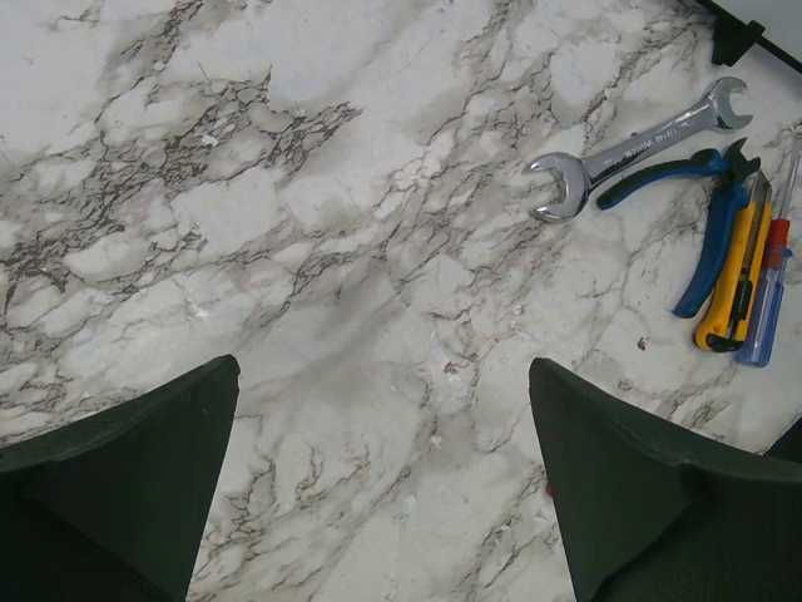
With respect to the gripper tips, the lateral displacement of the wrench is 127 mm to the right.
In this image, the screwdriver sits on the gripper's right.
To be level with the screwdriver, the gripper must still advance 131 mm.
